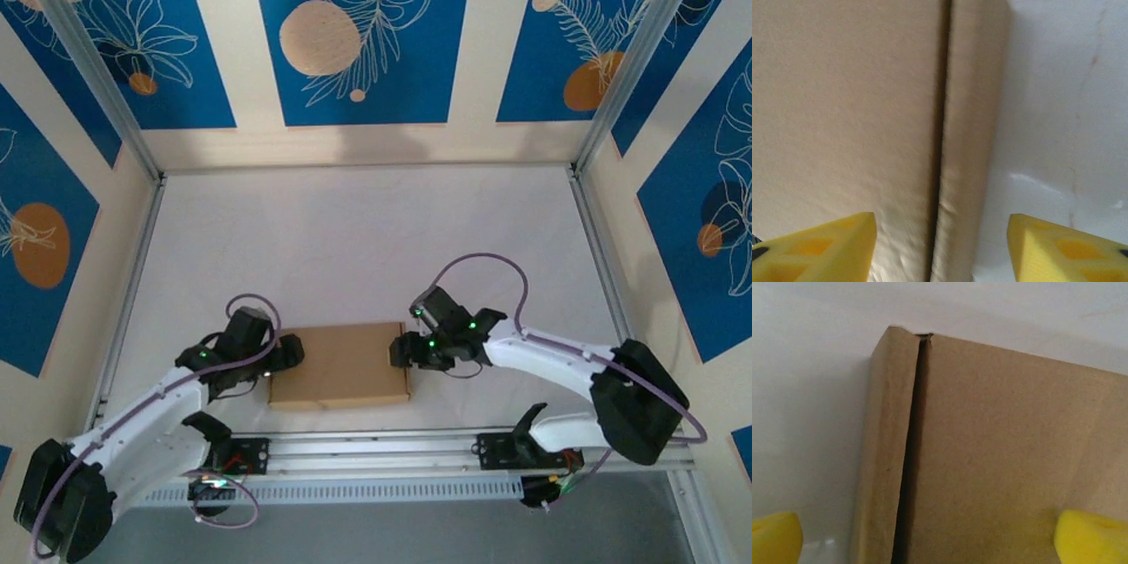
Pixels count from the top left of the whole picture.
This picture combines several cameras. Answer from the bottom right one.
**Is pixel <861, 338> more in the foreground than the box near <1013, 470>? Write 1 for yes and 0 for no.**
0

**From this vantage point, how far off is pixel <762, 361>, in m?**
Roughly 0.103 meters from the viewpoint.

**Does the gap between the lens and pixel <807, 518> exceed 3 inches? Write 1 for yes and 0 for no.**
1

